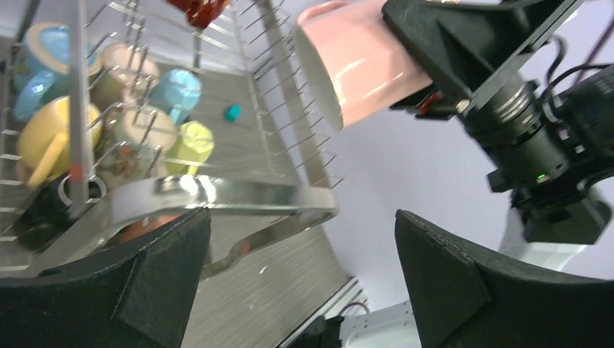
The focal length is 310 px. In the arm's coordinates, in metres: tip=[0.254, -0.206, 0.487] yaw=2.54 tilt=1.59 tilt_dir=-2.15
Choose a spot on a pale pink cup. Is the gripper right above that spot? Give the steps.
Pale pink cup: at (361, 70)
Spot straight below the gripper: below the image
Error right in the image ≈ 0.012 m
Error up in the image ≈ 0.096 m
Image right, in the arm's axes = (cos(yaw), sin(yaw)) = (cos(2.54), sin(2.54)) = (-0.824, 0.566)
Image up, in the arm's axes = (-sin(yaw), cos(yaw)) = (-0.566, -0.824)
Move = error right * image right + error up * image up = 0.012 * (-0.824, 0.566) + 0.096 * (-0.566, -0.824) = (-0.064, -0.072) m
New position = tip + move = (0.254, -0.206) + (-0.064, -0.072) = (0.190, -0.278) m
Length of the move = sqrt((-0.064)^2 + (-0.072)^2) = 0.096 m
Lined up (within 0.02 m)? 0.096 >= 0.02, so no
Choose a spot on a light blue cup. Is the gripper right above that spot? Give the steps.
Light blue cup: at (41, 79)
Spot straight below the gripper: below the image
Error right in the image ≈ -0.170 m
Error up in the image ≈ 0.273 m
Image right, in the arm's axes = (cos(yaw), sin(yaw)) = (cos(2.54), sin(2.54)) = (-0.824, 0.566)
Image up, in the arm's axes = (-sin(yaw), cos(yaw)) = (-0.566, -0.824)
Move = error right * image right + error up * image up = -0.170 * (-0.824, 0.566) + 0.273 * (-0.566, -0.824) = (-0.014, -0.321) m
New position = tip + move = (0.254, -0.206) + (-0.014, -0.321) = (0.240, -0.527) m
Length of the move = sqrt((-0.014)^2 + (-0.321)^2) = 0.321 m
Lined up (within 0.02 m)? 0.321 >= 0.02, so no
